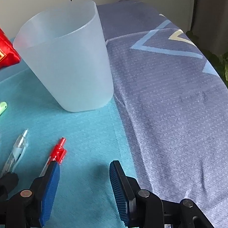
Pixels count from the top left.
Input: Along the viewing direction, how far away is the spot at (151, 12) (cm)? Format: JSON
Output: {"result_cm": 25.9}
Input: Depth of the red pen @ (58, 151) from the viewer (cm)? Format: JSON
Output: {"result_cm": 13.8}
Input: Determine whether the spot at (1, 51) is positioned at a distance of less than 8 centimeters from the camera. Format: JSON
Output: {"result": false}
Input: What depth would a depth sensor at the camera report for the spot at (111, 14) (cm)? Format: JSON
Output: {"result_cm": 26.6}
